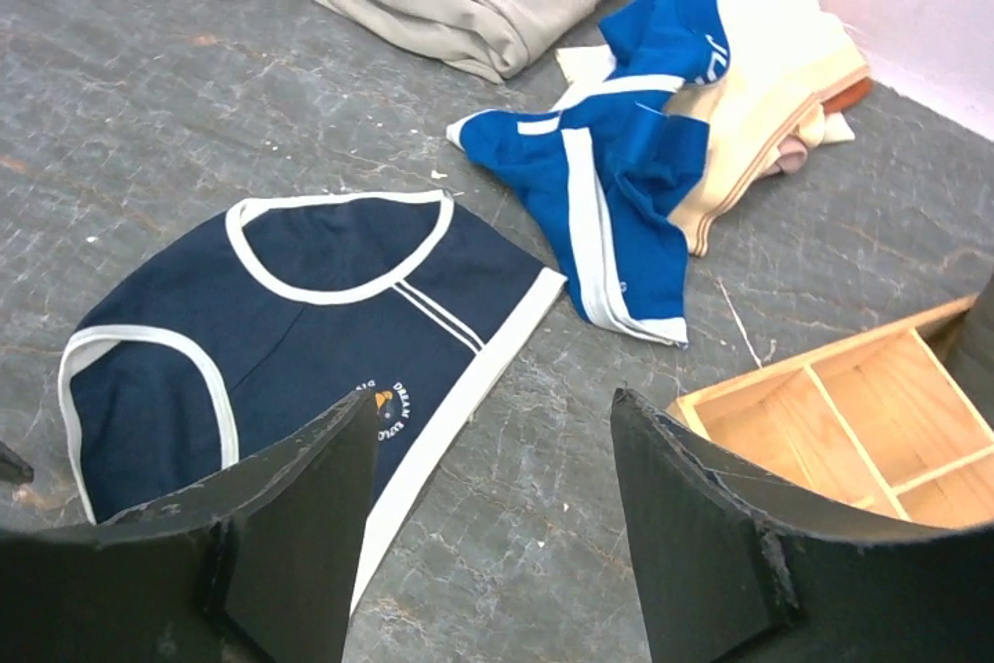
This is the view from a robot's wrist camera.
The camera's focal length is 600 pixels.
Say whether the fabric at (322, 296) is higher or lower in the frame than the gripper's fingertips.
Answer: higher
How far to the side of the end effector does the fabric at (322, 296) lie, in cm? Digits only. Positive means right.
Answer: -10.9
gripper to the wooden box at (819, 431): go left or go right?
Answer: right
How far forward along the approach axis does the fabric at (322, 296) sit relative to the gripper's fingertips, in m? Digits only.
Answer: 0.170
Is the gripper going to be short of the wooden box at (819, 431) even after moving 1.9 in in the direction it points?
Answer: yes
